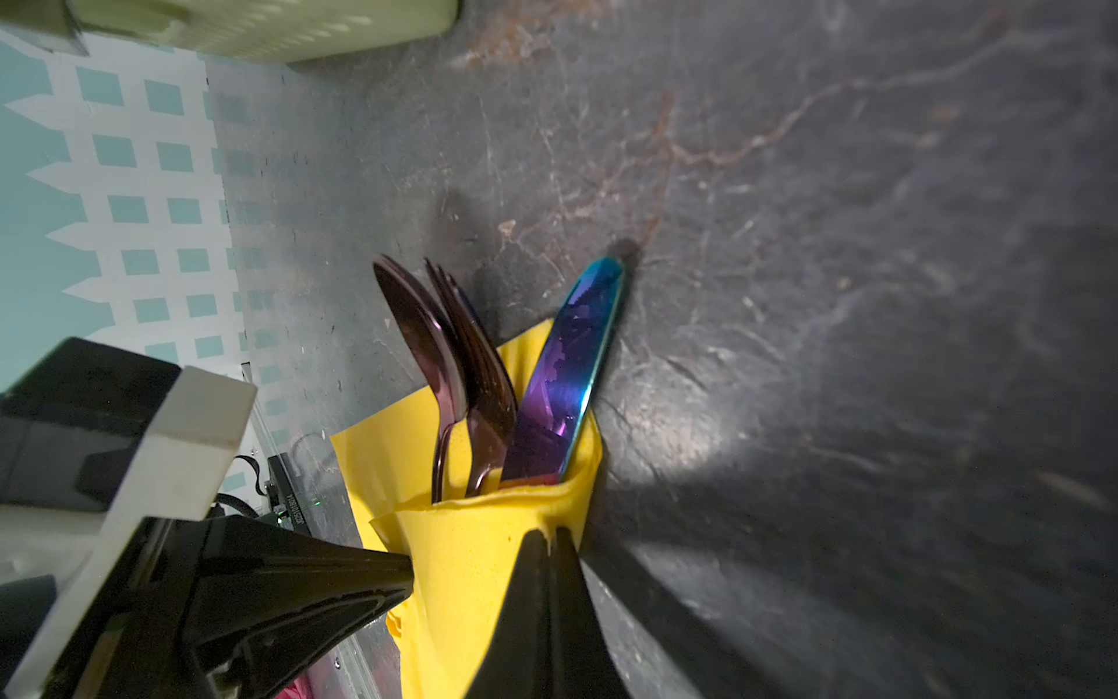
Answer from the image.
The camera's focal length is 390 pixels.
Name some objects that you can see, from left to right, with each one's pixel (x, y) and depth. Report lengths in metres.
1. dark metal spoon: [429, 336]; 0.115 m
2. dark metal fork: [491, 418]; 0.109 m
3. iridescent knife: [553, 406]; 0.090 m

